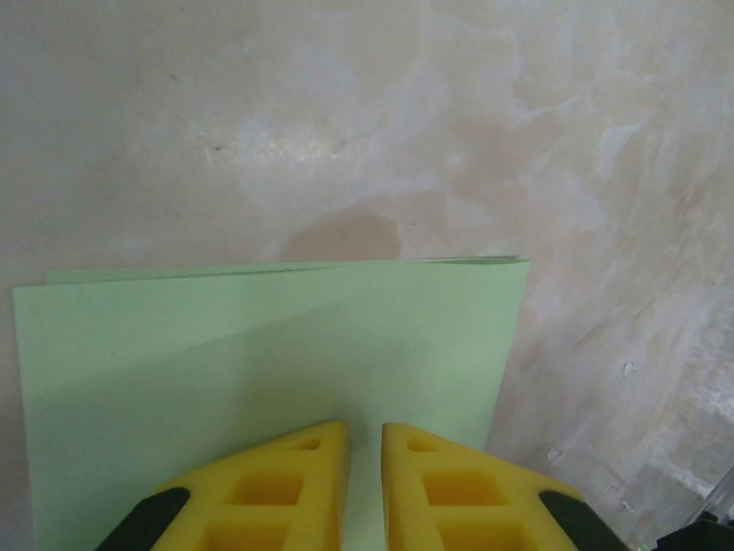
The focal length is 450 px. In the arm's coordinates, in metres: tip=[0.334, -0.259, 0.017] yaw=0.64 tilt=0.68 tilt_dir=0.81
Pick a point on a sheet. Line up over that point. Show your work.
Sheet: at (265, 346)
Going straight down, the gripper lands at: (359, 441)
Offset right in the picture ≈ -0.020 m
Offset up in the picture ≈ 0.029 m
Picture right, in the arm's axes = (cos(yaw), sin(yaw)) = (cos(0.64), sin(0.64)) = (0.802, 0.597)
Picture up, in the arm's axes = (-sin(yaw), cos(yaw)) = (-0.597, 0.802)
Move = offset right * picture right + offset up * picture up = -0.020 * (0.802, 0.597) + 0.029 * (-0.597, 0.802) = (-0.033, 0.011) m
Target = tip + move = (0.334, -0.259) + (-0.033, 0.011) = (0.301, -0.248) m
Length of the move = sqrt((-0.033)^2 + 0.011^2) = 0.035 m
Lined up to begin with (within 0.02 m)? 0.035 >= 0.02, so no
